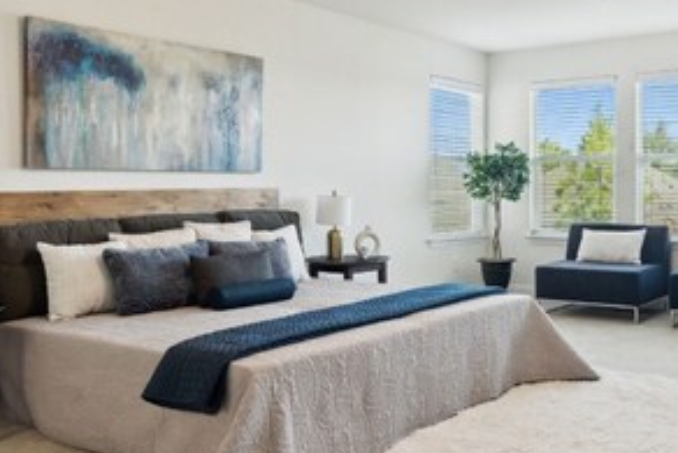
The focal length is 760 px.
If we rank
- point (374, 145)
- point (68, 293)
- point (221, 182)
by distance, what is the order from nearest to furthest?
point (68, 293) < point (221, 182) < point (374, 145)

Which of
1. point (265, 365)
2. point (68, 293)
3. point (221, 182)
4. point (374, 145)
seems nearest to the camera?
point (265, 365)

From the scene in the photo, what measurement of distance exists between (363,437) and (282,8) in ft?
12.2

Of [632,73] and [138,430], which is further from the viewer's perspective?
[632,73]

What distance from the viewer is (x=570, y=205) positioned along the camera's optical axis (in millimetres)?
7597

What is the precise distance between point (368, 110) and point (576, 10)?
1.96 meters

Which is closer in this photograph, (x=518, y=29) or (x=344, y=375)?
(x=344, y=375)

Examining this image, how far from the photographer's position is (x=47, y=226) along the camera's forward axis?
14.7ft

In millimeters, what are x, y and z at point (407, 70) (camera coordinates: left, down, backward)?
(-657, -1451, -7028)

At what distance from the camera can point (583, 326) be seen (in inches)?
240

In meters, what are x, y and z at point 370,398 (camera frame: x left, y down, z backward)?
(-0.15, 0.73, -3.27)

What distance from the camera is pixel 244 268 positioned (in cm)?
438

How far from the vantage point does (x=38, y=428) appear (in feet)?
12.9

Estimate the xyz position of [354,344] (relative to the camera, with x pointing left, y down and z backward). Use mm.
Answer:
(-77, 496, -3221)

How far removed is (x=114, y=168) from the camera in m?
4.92

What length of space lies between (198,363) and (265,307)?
1230 millimetres

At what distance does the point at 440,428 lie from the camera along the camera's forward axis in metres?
3.59

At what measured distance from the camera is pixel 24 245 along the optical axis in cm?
431

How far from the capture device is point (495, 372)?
4.06 meters

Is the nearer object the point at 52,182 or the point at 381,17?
the point at 52,182

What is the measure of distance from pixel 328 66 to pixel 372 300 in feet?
9.15

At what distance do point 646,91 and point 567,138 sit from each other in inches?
37.8

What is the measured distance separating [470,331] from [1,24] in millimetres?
3016
